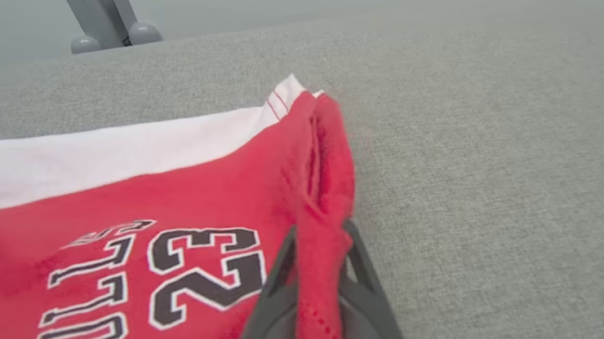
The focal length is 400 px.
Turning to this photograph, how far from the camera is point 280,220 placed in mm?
136

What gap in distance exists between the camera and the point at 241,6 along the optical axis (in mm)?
532

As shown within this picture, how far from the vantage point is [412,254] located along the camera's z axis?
136mm

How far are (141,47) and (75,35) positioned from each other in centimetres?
33.8

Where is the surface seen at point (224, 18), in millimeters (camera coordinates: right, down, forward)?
(-101, -196, 540)

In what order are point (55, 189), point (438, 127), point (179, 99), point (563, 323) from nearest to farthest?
point (563, 323)
point (55, 189)
point (438, 127)
point (179, 99)

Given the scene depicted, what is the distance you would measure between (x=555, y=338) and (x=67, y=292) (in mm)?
150

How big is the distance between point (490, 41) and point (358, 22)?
3.17 inches

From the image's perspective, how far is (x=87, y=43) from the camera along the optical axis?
532mm

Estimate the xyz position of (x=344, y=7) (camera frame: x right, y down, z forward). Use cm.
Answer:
(5.6, -21.4, 54.5)

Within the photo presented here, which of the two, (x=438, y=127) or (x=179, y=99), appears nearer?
(x=438, y=127)

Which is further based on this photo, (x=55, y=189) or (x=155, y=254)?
(x=55, y=189)

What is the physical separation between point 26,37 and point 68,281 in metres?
0.515

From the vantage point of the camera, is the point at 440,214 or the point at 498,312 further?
the point at 440,214

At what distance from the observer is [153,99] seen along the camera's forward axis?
21.6 centimetres

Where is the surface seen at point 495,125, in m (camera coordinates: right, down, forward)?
(0.087, -0.020, 0.180)

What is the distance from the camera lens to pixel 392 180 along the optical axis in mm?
161

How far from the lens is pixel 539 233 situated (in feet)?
0.453

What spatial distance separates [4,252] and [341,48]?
0.188 metres

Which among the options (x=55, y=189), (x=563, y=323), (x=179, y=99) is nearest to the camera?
(x=563, y=323)

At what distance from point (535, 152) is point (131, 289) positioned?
0.535 feet

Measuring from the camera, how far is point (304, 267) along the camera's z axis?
0.272 feet

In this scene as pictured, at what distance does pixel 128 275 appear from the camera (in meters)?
0.127
